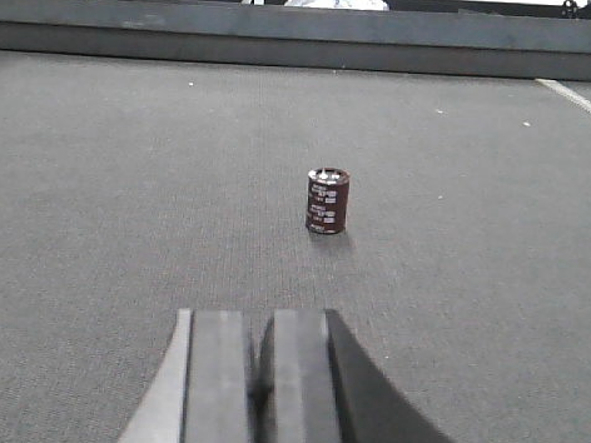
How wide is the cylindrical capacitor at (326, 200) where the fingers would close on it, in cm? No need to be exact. 3
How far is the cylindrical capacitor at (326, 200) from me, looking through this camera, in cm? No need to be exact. 44
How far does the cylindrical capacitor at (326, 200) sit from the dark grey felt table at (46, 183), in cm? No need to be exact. 23
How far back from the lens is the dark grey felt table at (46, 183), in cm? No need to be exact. 50
